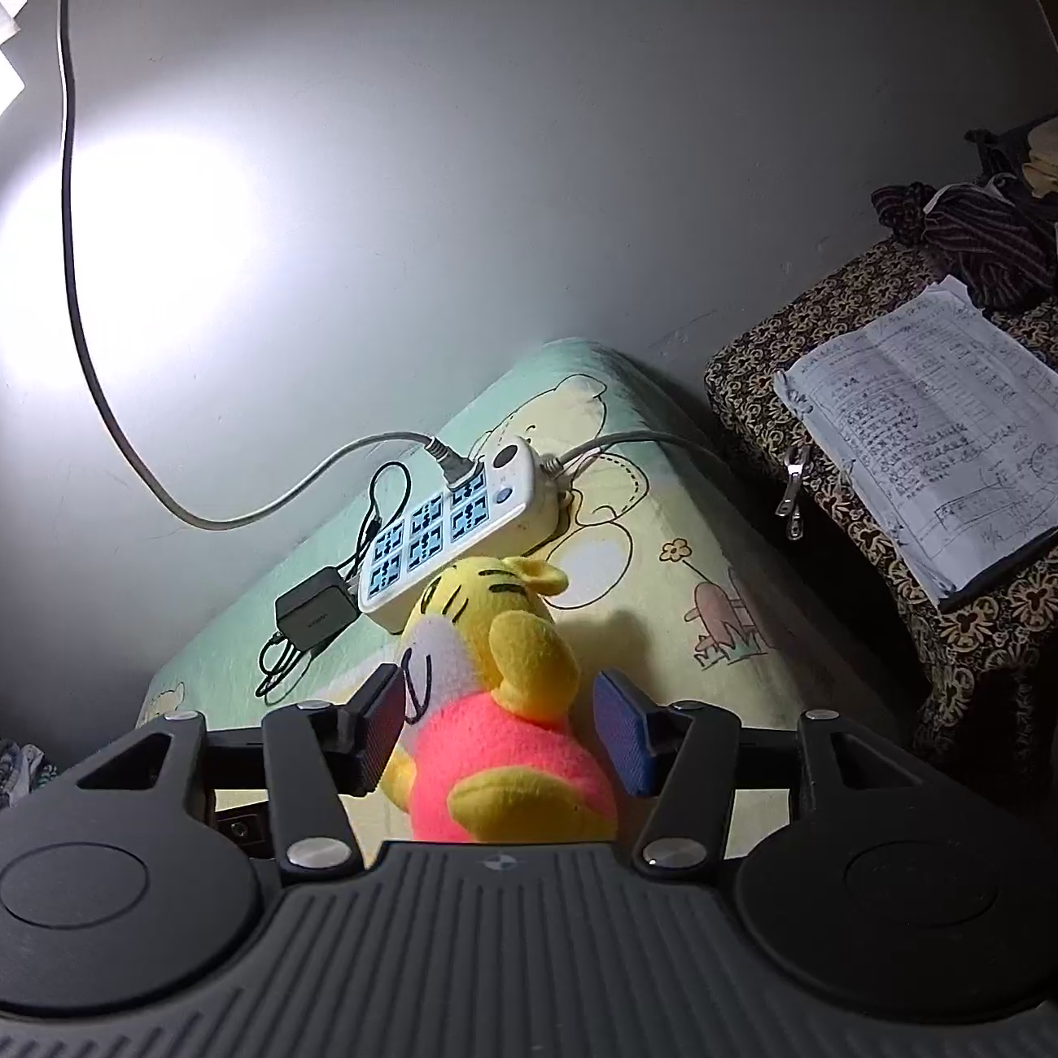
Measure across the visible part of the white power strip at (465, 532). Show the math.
Real size ≈ 16.6 cm
Endpoints: (360, 610), (544, 474)
Apparent size = √((544 - 360)² + (610 - 474)²) = 229 px
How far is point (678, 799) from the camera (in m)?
0.067
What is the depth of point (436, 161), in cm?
48.6
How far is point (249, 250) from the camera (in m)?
0.506
